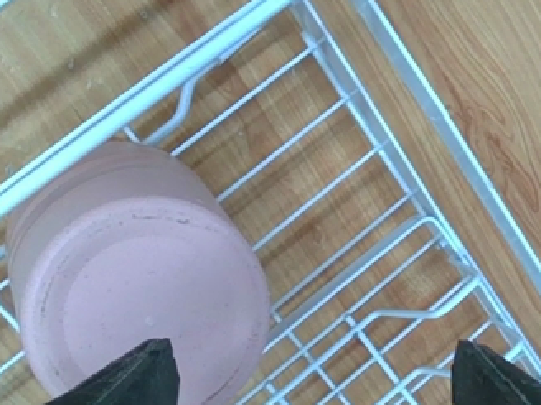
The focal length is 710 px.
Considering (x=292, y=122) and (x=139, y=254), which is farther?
(x=292, y=122)

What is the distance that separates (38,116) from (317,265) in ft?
0.496

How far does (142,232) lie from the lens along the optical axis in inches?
6.78

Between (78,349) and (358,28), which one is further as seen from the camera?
(358,28)

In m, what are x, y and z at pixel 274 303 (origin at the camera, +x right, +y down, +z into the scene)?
(0.003, 0.053, 0.364)

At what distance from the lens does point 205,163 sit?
35.0 cm

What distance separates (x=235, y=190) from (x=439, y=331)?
0.460ft

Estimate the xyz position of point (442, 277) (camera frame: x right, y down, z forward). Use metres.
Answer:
(0.096, 0.042, 0.387)

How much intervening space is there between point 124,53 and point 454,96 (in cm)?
17.1

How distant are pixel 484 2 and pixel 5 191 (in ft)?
0.926

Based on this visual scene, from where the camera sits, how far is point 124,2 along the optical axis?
1.104 feet

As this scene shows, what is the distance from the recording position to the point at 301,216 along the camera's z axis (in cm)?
36.4

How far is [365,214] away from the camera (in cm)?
37.3

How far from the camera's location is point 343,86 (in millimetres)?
317

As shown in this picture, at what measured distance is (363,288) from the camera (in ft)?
1.228

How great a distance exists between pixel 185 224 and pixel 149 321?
25 millimetres

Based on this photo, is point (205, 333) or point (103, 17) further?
point (103, 17)

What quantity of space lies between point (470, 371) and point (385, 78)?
26.1cm

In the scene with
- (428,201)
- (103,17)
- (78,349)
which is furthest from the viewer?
(103,17)

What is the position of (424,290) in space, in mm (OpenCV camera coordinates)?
(85, 49, 384)

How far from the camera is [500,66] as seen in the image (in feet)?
1.269

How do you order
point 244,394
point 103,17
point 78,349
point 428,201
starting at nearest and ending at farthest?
point 78,349, point 428,201, point 103,17, point 244,394

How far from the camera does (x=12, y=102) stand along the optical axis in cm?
32.8
